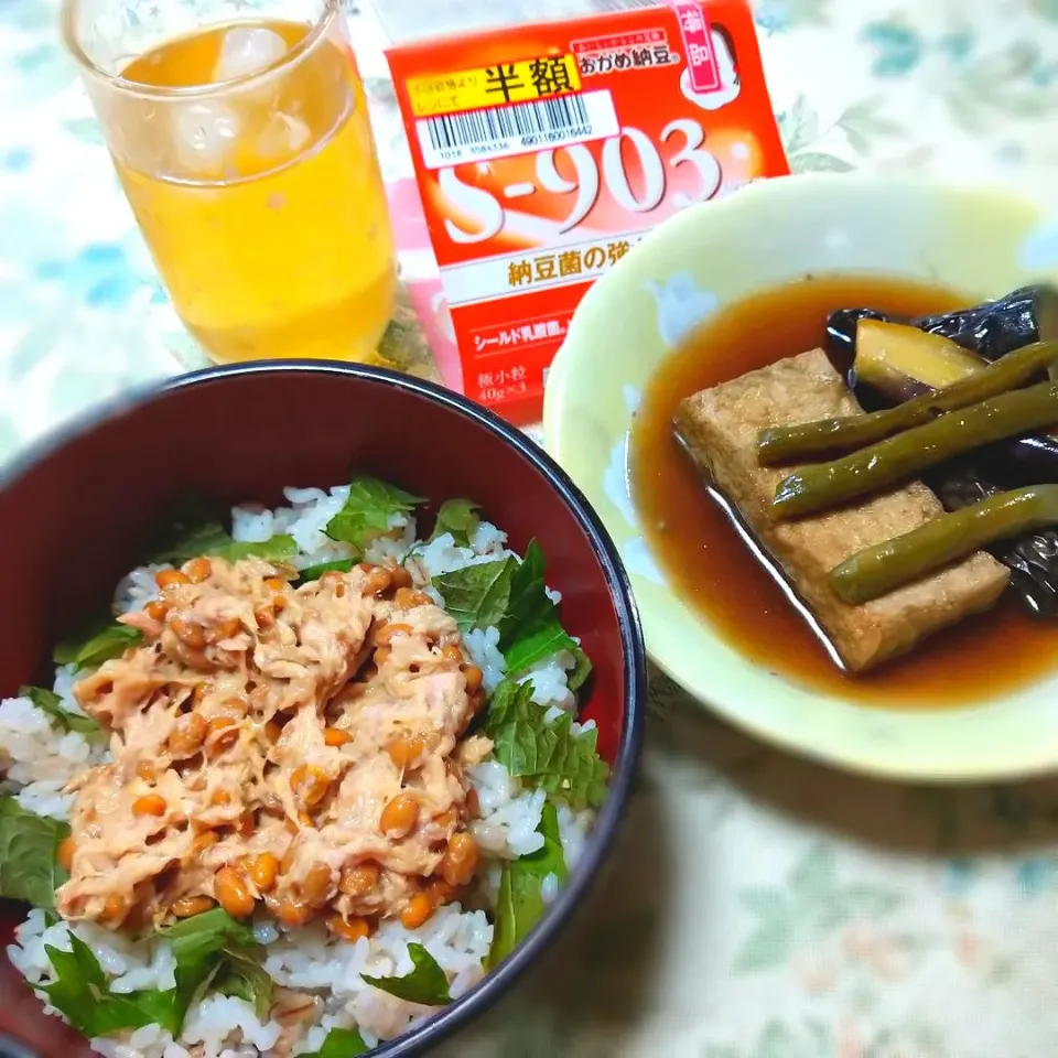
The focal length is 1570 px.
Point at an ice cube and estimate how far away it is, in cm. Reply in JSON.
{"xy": [248, 52], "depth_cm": 39.9}
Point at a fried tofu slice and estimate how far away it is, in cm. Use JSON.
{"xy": [832, 531], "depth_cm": 39.7}
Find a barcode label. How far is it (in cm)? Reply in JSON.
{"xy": [517, 129], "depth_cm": 42.5}
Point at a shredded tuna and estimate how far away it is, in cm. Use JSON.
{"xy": [276, 754], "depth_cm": 33.1}
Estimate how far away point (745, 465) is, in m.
0.408
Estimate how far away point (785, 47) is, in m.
0.508
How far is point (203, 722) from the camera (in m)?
0.334
